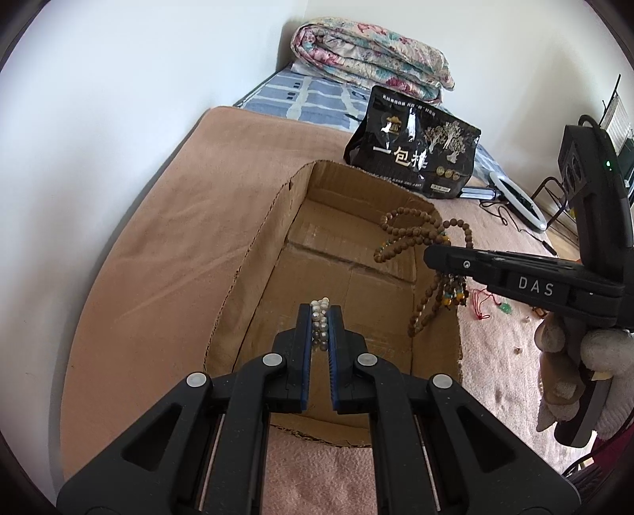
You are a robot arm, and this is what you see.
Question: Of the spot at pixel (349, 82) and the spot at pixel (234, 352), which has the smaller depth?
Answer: the spot at pixel (234, 352)

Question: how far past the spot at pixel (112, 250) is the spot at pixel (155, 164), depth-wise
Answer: 9.1 cm

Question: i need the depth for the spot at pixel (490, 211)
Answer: 45.6 cm

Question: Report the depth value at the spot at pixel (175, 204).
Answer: 25.9 cm

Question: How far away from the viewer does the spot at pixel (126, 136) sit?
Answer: 20.3 cm

